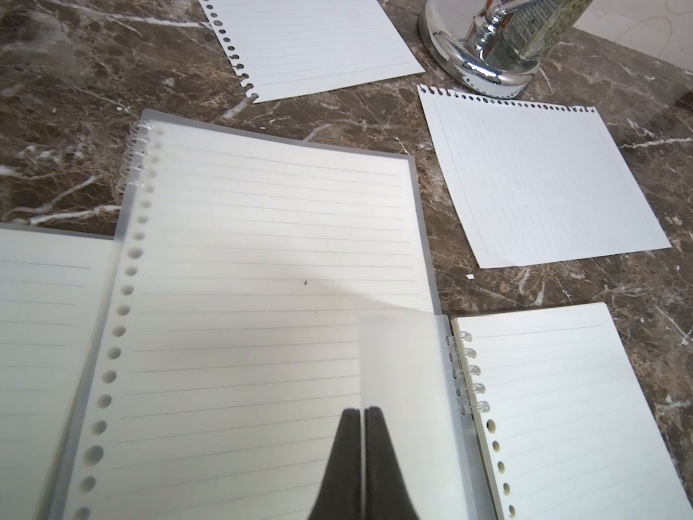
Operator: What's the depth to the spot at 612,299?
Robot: It's 239 mm away.
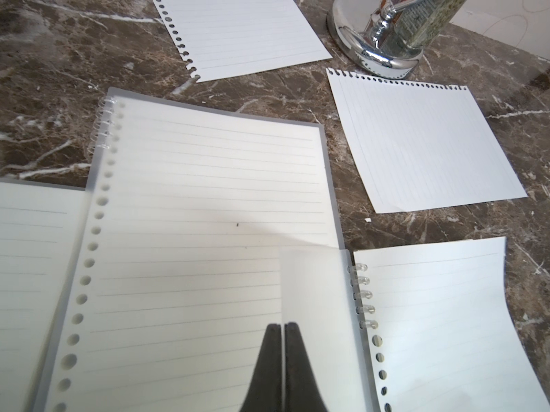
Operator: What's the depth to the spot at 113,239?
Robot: It's 152 mm away.
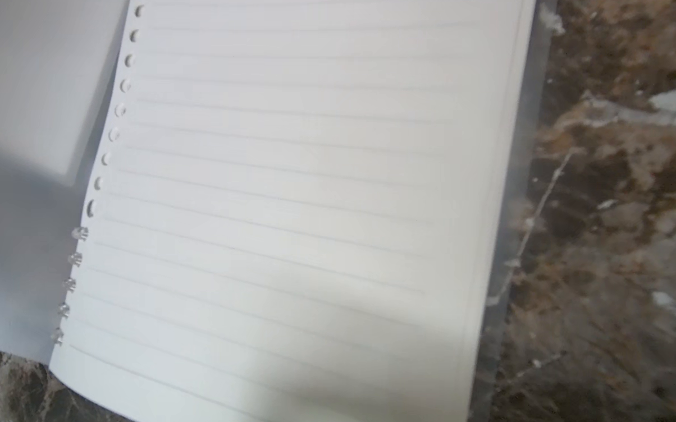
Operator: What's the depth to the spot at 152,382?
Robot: It's 129 mm away.
